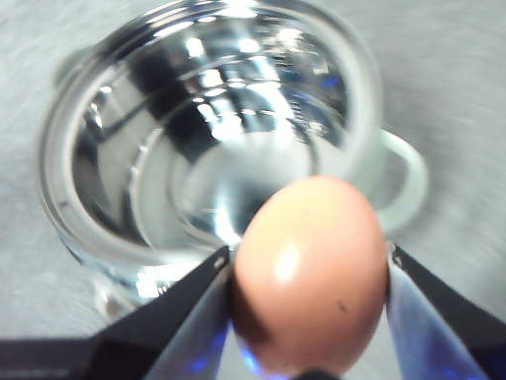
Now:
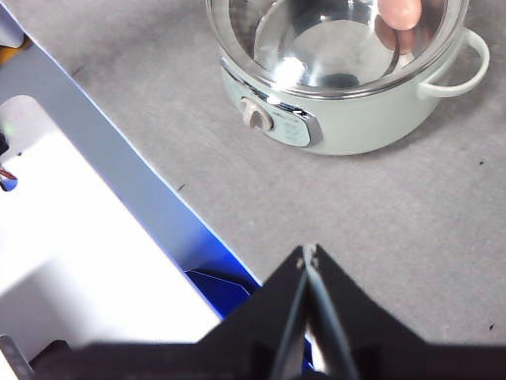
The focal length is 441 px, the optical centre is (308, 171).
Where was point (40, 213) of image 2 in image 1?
out of view
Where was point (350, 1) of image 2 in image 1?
[245, 111]
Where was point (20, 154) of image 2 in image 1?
out of view
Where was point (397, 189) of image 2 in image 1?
hidden
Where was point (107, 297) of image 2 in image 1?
out of view
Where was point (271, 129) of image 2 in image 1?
hidden
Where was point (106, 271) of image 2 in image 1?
out of view
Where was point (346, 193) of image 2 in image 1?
hidden
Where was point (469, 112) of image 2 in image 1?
[424, 227]
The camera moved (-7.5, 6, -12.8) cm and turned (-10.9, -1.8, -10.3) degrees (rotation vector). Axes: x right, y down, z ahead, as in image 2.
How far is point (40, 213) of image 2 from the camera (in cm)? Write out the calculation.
Match in image 1: out of view, so can't triangulate
Estimated depth: about 49.2 cm
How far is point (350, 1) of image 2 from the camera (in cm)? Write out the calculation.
Match in image 1: (245, 111)
Lens distortion: small
Corrected for the turn = (245, 111) rotated by (10.9, 1.8, 10.3) degrees = (276, 13)
Parallax in x = 276 - 350 = -74 px
Pixels from centre = 276 - 308 = -32 px
Depth = (focal length * move right - pixels from centre * move ahead) / parallax = (441 * (-7.5) - (-32) * (-12.8)) / (-74) = (-3307.5 - 409.6) / (-74) = -3717.1 / (-74) = 50.2 cm
